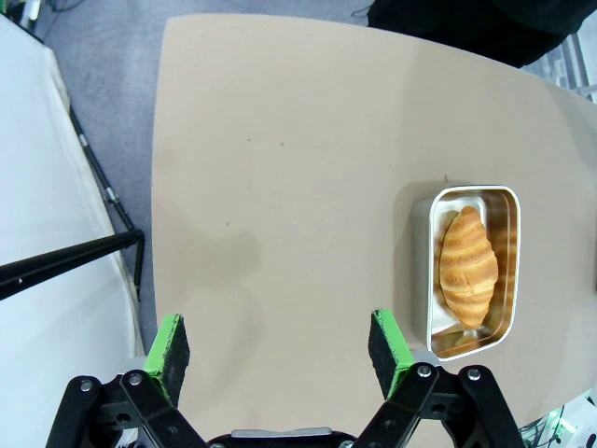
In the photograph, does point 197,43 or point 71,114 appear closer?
point 197,43

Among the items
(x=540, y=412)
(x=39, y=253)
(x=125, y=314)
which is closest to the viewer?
(x=540, y=412)

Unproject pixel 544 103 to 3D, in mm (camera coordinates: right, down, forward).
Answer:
(374, -189, 376)

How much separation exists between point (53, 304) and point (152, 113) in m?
0.786

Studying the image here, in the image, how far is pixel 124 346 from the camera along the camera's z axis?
933 mm

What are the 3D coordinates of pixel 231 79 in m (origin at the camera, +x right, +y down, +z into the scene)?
(-0.060, -0.154, 0.317)

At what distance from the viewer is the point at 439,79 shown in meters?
0.349

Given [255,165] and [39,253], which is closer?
[255,165]

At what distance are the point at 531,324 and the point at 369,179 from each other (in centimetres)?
34.1

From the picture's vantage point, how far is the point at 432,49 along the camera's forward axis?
1.132 feet

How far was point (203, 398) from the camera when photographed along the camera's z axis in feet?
1.119

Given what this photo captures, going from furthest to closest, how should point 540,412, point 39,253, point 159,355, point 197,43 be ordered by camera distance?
point 39,253 → point 540,412 → point 197,43 → point 159,355

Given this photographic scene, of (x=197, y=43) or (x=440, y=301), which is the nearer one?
(x=197, y=43)

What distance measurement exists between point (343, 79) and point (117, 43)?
1229 millimetres

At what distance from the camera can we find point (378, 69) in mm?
338

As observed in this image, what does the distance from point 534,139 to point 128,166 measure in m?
1.235

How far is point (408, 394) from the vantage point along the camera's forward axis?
0.285 ft

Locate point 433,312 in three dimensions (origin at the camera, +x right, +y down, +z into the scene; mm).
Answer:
(167, 95, 367)

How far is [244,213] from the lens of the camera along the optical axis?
0.331 meters

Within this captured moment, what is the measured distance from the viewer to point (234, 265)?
0.335 m

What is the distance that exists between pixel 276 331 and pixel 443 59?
1.228ft

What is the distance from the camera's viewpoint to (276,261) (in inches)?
13.40
